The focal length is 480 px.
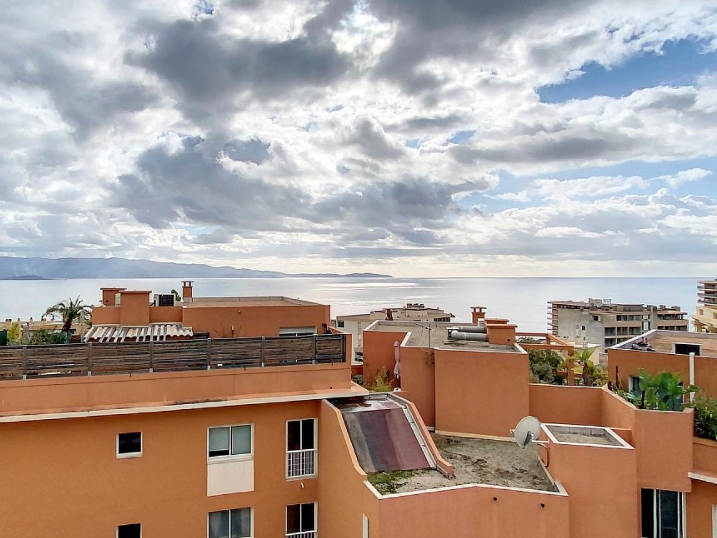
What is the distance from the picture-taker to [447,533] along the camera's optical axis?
920cm

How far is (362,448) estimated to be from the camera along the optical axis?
1060 cm

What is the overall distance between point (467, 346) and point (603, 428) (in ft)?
14.3

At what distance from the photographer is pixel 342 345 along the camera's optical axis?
12.3 metres

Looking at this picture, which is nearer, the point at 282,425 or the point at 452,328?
the point at 282,425

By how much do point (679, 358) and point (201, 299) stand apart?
1735 cm

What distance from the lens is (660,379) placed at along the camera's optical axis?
1178 centimetres

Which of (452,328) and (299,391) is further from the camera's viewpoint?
(452,328)

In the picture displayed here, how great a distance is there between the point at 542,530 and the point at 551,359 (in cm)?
867

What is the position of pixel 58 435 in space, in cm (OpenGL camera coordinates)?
(-645, -357, -961)

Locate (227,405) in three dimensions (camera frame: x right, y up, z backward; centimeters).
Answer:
(-303, -314, -1070)

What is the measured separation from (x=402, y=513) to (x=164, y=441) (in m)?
5.42

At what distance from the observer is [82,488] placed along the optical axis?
9.75 metres

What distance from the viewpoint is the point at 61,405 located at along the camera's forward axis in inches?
378

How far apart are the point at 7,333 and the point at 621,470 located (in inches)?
631

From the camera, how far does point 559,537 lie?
376 inches

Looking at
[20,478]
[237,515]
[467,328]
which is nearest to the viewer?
[20,478]

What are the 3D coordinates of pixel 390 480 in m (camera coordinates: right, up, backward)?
(0.57, -4.22, -9.72)

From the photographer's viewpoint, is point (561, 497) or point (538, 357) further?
point (538, 357)

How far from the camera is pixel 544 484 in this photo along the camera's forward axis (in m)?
10.4

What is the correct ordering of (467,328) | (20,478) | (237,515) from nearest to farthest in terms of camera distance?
(20,478), (237,515), (467,328)

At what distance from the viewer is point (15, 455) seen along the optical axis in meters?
9.32

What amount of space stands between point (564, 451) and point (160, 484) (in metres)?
8.68
